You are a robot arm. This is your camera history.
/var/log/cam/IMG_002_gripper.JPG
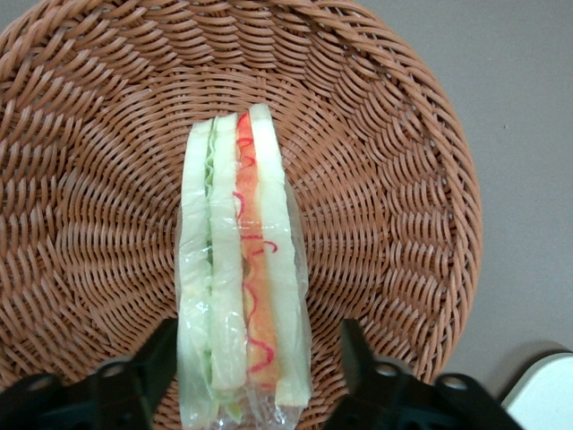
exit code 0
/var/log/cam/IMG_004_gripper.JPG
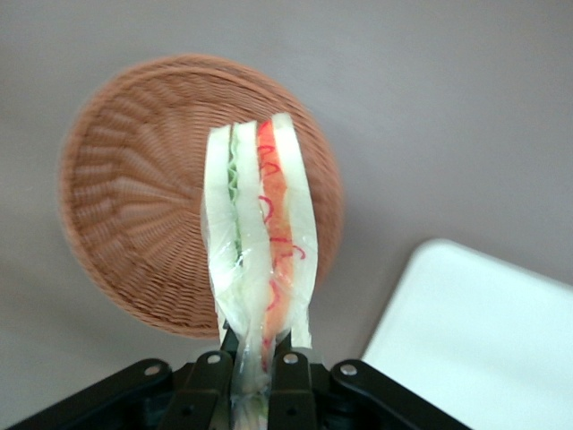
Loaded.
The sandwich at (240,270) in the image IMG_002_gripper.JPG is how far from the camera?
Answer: 5.5 inches.
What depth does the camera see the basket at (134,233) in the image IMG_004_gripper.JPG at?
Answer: 15.9 inches.
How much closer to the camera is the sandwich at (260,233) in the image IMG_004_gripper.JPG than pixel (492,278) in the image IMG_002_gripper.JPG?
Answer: 4.3 inches.
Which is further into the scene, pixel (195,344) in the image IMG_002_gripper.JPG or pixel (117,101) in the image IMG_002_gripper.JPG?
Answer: Pixel (117,101) in the image IMG_002_gripper.JPG.
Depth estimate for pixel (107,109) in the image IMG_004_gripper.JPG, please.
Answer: 13.4 inches.
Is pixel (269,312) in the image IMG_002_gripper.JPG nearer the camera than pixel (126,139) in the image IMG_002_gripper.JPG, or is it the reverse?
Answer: Pixel (269,312) in the image IMG_002_gripper.JPG.
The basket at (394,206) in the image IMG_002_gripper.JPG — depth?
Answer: 8.7 inches.
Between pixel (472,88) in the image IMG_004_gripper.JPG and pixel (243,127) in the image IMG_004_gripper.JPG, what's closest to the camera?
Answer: Pixel (243,127) in the image IMG_004_gripper.JPG.
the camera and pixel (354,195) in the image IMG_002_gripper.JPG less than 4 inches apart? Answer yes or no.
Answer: No.
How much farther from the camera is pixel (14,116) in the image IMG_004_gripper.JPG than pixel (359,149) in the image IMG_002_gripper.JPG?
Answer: 6.9 inches.
